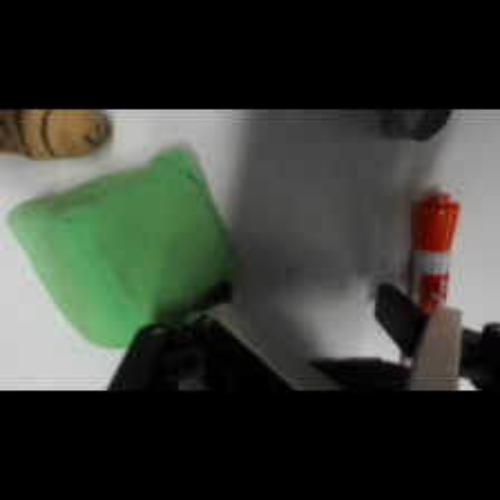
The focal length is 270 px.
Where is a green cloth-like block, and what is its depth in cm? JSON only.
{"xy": [121, 253], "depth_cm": 11.7}
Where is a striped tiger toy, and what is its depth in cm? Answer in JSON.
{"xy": [34, 135], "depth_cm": 12.1}
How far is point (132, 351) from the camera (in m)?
0.09
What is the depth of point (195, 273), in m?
0.14
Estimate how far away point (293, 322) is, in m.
0.17
